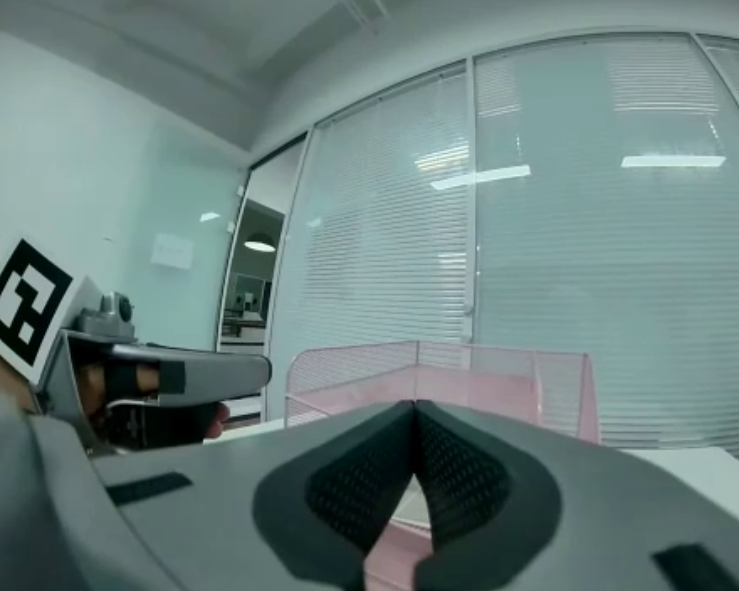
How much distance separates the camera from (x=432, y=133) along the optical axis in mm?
924

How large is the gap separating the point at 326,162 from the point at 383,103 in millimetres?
444

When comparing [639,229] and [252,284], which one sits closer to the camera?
[639,229]

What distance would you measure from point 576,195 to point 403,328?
0.719 metres

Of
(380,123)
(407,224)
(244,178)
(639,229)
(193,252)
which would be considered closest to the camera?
(639,229)

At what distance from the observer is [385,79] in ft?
3.715

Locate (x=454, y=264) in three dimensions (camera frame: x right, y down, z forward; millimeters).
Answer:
(278, -102, 800)

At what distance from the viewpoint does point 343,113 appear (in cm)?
130.7

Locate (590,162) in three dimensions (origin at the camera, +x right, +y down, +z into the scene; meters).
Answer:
(0.668, -0.415, 0.537)

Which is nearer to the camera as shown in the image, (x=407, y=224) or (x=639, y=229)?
(x=639, y=229)

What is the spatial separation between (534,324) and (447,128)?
83.6 centimetres

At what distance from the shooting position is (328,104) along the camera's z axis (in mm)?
1399

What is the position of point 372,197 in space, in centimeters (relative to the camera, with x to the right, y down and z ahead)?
(0.3, -42.9, 106.8)

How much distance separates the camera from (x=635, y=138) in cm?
43.6

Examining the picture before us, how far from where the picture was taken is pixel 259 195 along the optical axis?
2.119 meters

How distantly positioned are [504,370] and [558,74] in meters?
1.107

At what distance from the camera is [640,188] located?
438 mm

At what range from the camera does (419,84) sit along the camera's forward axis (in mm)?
1009

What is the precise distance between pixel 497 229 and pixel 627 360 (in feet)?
1.781

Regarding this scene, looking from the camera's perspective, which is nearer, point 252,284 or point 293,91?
point 293,91

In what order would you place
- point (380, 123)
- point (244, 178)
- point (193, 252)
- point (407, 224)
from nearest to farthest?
point (407, 224)
point (380, 123)
point (193, 252)
point (244, 178)

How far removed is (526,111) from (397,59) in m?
0.910

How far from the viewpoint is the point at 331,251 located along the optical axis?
1169 millimetres
